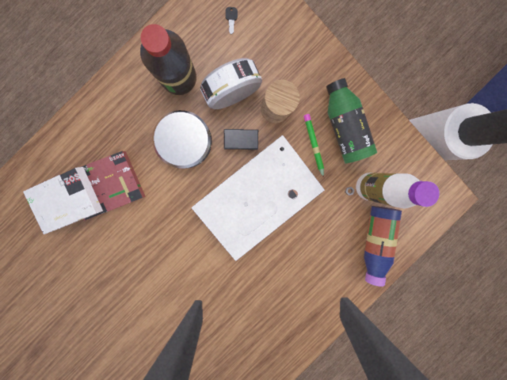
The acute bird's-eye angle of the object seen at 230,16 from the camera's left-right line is 88°.
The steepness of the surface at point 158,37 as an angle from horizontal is 0°.
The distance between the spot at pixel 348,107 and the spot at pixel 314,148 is 7.9 centimeters.
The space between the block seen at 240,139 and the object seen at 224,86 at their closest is 3.0 centimeters.
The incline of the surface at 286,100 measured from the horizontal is 0°.
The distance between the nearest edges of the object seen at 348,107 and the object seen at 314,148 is 2.7 centimeters.
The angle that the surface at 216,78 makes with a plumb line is 64°.
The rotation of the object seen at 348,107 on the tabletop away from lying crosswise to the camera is 69°.
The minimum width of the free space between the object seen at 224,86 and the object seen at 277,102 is 1.2 centimeters.
